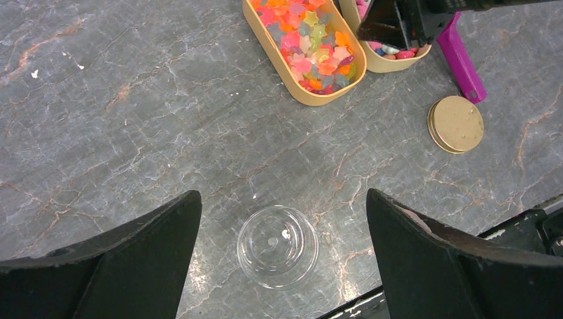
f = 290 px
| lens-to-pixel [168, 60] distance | 35.6 centimetres. |
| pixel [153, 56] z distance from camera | 35.4 centimetres. |
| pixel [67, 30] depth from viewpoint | 34.1 centimetres. |
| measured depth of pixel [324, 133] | 37.8 centimetres. |
